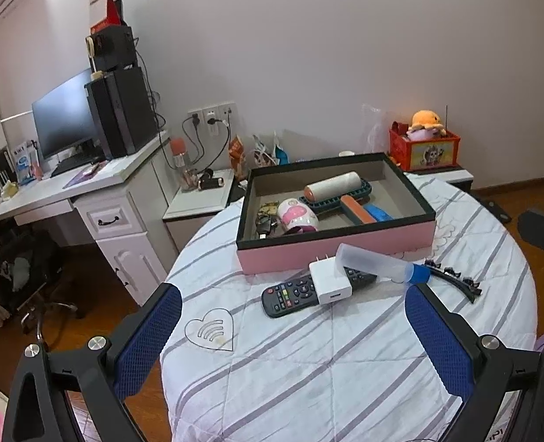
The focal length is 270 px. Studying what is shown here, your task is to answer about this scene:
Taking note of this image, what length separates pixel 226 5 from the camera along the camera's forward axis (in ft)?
3.041

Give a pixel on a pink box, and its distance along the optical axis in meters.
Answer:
[284, 258], 0.359 meters

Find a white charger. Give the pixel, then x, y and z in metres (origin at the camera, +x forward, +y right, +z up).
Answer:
(331, 282), at (0.297, 0.066, -0.070)

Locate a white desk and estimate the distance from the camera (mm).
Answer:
[91, 181], 844 mm

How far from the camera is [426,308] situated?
87mm

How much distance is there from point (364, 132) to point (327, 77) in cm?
32.2

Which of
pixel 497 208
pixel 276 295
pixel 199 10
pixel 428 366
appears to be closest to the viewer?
pixel 428 366

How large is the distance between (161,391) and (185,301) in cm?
85.0

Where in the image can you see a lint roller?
(332, 185)

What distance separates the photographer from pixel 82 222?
1.637 m

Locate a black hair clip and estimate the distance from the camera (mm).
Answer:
(456,279), 277 mm

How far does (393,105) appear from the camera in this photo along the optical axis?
1.157 m

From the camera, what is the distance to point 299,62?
107.8 centimetres

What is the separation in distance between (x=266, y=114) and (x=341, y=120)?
0.367 meters

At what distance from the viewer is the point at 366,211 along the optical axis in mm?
407

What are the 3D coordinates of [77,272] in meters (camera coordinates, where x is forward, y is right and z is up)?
(1.562, -1.403, -0.385)

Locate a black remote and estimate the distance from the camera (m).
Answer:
[292,295], 0.323 m

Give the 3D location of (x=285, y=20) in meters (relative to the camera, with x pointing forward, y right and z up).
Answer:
(0.967, 0.046, 0.892)

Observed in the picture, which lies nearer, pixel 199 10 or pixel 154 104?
pixel 199 10

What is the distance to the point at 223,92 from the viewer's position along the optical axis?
1171 mm

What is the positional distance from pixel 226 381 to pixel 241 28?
4.190ft

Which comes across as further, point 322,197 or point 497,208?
point 497,208

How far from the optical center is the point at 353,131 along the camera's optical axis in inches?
49.18
